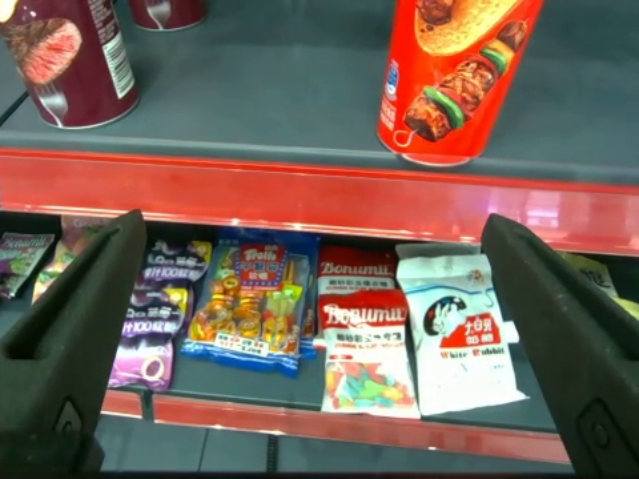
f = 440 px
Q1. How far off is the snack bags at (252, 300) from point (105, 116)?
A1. 38.4 centimeters

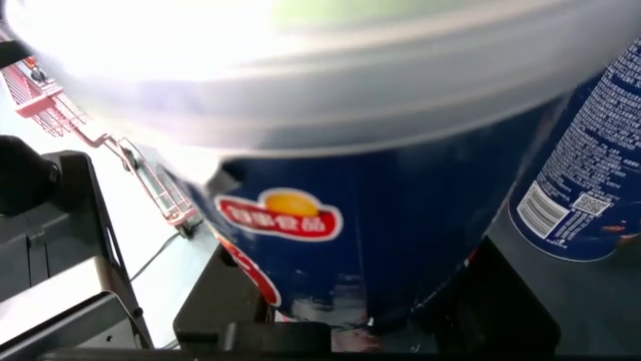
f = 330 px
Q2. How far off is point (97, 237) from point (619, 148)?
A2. 49.4 centimeters

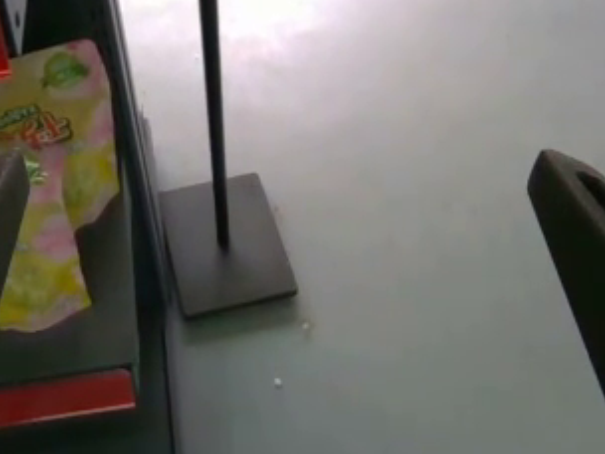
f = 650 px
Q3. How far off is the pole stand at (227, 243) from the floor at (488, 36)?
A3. 79.3 centimeters

